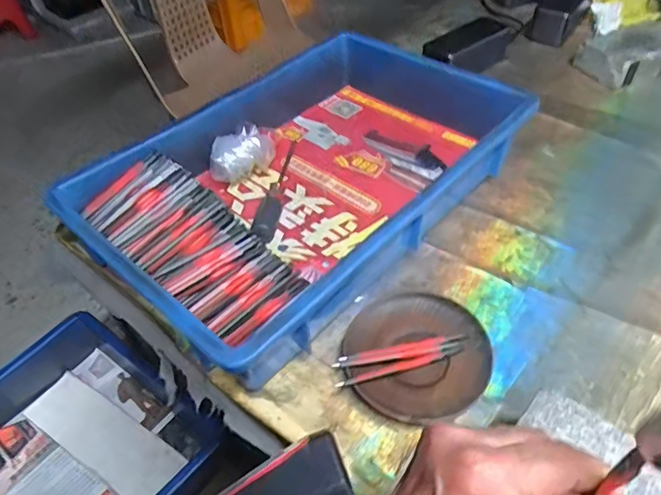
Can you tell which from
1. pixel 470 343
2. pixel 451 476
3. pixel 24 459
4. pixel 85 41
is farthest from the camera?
pixel 85 41

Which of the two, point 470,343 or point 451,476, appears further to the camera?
point 470,343

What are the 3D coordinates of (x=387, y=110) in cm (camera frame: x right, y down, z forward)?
(7.5, -18.0, 65.1)

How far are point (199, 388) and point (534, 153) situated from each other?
45.2 centimetres

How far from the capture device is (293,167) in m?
0.57

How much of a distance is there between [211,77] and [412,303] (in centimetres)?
80.4

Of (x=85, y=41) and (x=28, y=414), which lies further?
(x=85, y=41)

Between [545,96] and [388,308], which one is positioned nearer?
[388,308]

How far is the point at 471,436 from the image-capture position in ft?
0.70

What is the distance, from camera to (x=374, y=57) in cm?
64.3

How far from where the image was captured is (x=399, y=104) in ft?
2.21

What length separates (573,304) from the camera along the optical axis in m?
0.43

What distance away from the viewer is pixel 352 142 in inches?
23.82

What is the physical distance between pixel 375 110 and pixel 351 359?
1.244ft

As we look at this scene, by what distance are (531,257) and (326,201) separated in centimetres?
21.5

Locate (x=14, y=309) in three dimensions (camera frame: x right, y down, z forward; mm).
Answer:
(-711, 139, 1117)

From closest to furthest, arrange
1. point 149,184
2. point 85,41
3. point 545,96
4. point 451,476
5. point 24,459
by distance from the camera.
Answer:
point 451,476, point 149,184, point 24,459, point 545,96, point 85,41

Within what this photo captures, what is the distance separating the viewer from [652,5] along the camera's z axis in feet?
2.69

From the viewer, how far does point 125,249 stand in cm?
45.1

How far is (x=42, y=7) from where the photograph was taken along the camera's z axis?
203.1 centimetres

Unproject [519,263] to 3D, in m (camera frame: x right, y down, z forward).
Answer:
(0.176, 0.015, 0.463)

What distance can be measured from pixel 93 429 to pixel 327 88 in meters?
0.53

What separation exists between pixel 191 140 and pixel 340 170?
0.552 feet
